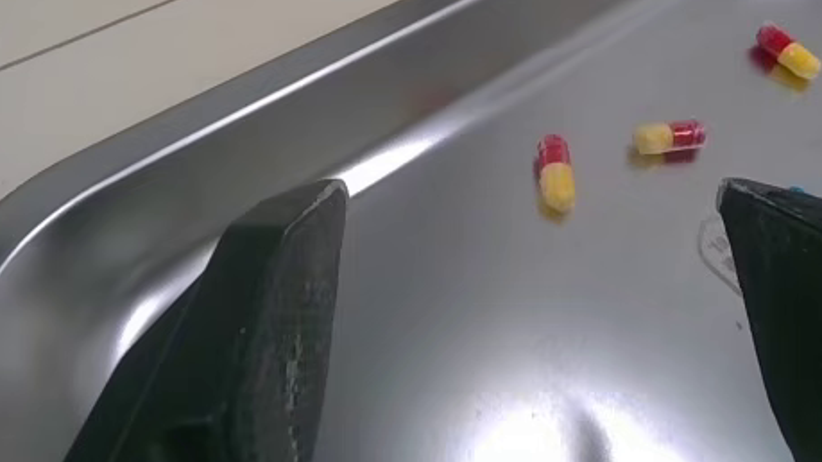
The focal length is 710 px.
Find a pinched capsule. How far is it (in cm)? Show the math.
Position in the image: (774, 40)
Opposite edges: (760, 28), (815, 74)
Apparent size = sqrt((815 - 760)**2 + (74 - 28)**2) = 72 px
Real size ~ 2.1 cm
Distance = focal length * real size / apparent size = 710 * 2.1 / 72 = 20.7 cm
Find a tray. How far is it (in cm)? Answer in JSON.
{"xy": [543, 384], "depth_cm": 13.9}
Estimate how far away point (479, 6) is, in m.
0.18
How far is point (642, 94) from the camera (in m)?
0.20
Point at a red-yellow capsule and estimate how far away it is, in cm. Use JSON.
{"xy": [556, 178], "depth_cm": 17.0}
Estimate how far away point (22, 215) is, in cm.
12.6
